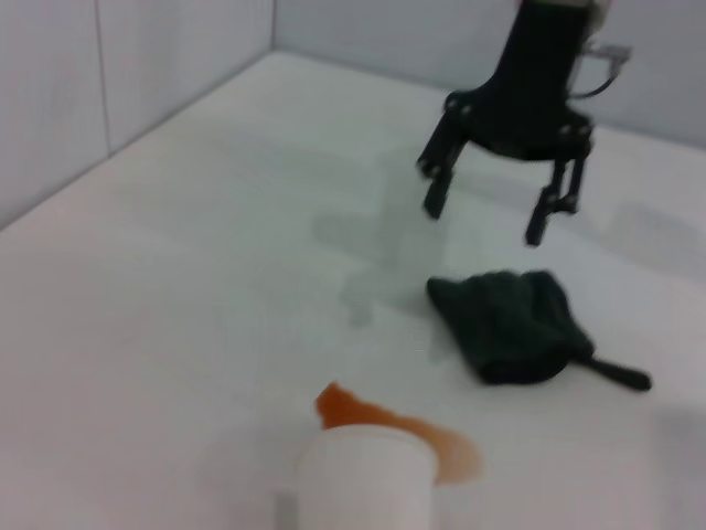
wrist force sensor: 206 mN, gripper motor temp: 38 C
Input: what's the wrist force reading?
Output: 206 mN
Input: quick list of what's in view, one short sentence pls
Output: A black robot gripper, a dark green cloth-like item with a black strip sticking out, a white rounded object with an orange-brown patch behind it, a white surface and pale walls.
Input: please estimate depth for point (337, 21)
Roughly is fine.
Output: Approximately 35 inches.
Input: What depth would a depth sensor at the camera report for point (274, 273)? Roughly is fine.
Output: Approximately 21 inches.
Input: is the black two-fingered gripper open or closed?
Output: open, fingers apart
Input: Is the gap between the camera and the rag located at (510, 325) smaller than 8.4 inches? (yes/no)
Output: No.
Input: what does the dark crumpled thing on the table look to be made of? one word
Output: Fabric
